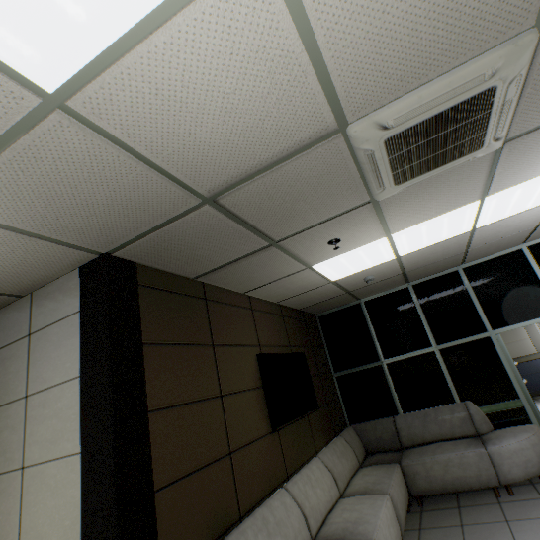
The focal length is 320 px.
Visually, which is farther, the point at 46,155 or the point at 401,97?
the point at 401,97

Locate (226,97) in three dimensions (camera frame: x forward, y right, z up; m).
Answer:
(1.45, -0.20, 0.80)

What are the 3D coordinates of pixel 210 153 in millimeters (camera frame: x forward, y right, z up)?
(1759, -329, 651)

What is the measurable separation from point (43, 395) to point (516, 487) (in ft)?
19.3

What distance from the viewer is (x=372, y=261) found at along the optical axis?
4.27m

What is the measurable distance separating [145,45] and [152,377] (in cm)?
219

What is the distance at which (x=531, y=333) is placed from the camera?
969 cm

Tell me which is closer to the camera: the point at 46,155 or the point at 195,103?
the point at 195,103

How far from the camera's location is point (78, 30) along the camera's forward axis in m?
1.09

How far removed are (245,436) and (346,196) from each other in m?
2.55

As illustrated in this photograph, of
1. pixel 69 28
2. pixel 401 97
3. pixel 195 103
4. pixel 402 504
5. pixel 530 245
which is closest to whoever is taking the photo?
pixel 69 28

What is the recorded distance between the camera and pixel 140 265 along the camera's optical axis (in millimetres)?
2834

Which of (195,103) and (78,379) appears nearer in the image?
(195,103)

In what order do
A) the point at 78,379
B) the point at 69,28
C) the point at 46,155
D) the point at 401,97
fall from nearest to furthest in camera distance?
the point at 69,28
the point at 46,155
the point at 401,97
the point at 78,379

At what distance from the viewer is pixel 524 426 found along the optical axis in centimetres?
473

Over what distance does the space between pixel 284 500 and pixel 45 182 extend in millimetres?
3362

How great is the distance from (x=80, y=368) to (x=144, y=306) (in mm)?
623

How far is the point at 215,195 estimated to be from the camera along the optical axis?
2.14 m

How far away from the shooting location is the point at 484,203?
329 centimetres

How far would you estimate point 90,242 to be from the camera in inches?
91.5

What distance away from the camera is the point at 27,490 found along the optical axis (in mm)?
2336

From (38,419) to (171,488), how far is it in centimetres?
111

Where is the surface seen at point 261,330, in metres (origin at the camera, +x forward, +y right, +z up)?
(4.39, -0.10, -0.83)
